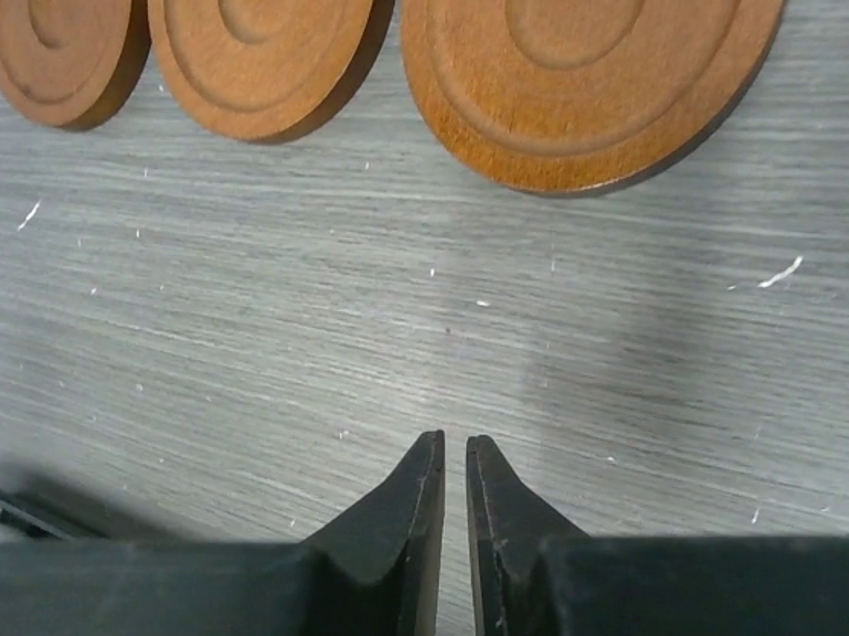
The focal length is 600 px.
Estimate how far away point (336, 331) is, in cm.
22.5
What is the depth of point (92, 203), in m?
0.279
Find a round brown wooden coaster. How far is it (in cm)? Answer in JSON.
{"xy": [554, 95], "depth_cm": 17.2}
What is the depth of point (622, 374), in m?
0.181
